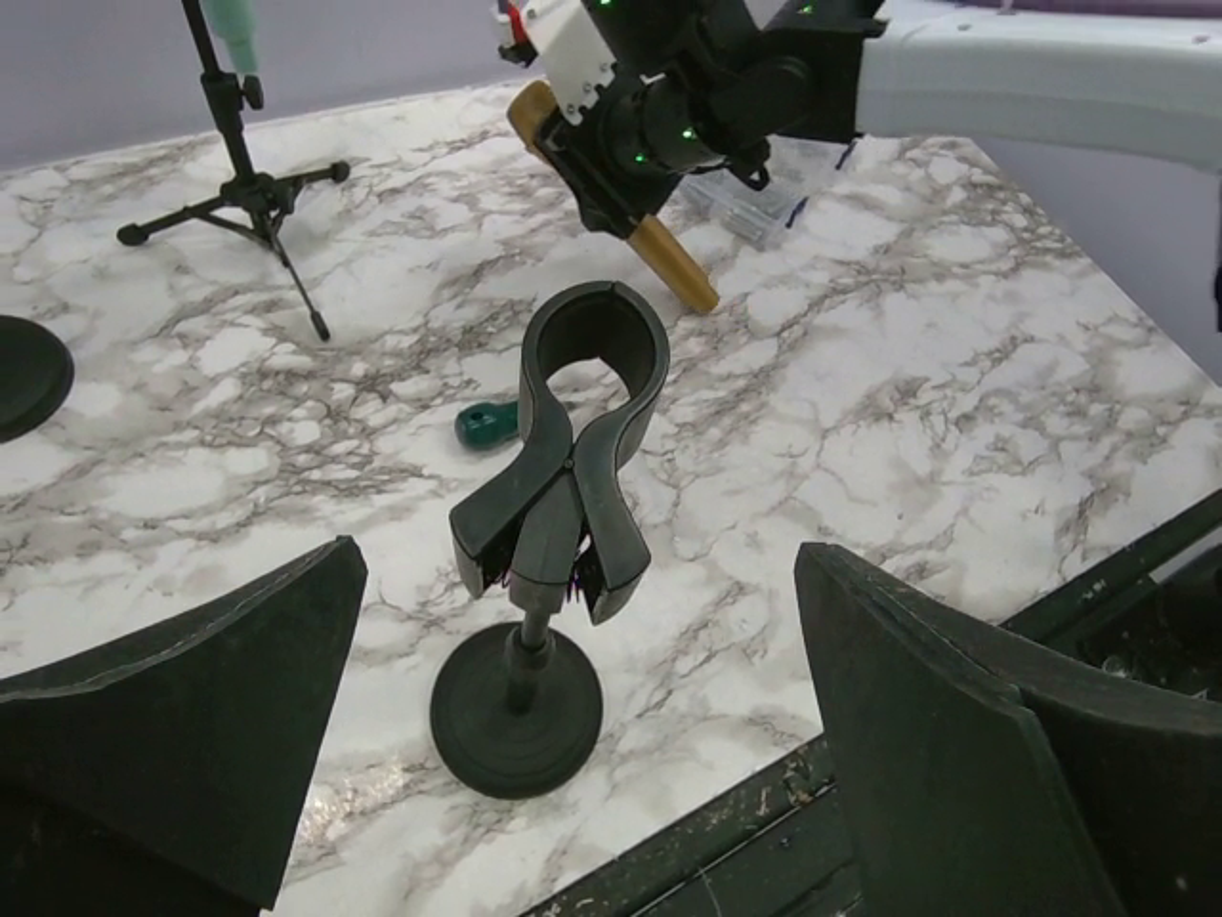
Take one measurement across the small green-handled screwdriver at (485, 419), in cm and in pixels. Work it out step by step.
Real size ≈ 3.4 cm
Edge pixels: (485, 403), (487, 449)
Apparent size = √((487 − 485)² + (449 − 403)²) = 46 px
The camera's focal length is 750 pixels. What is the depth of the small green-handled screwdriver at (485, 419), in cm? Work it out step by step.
Distance from the camera = focal length × real size ÷ apparent size = 750 × 3.4 ÷ 46 = 55.4 cm
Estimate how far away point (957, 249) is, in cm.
77.7
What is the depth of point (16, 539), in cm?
48.5
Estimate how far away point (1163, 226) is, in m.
0.764
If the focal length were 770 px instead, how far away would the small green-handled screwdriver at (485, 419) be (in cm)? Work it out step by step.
Distance from the camera = focal length × real size ÷ apparent size = 770 × 3.4 ÷ 46 = 56.9 cm
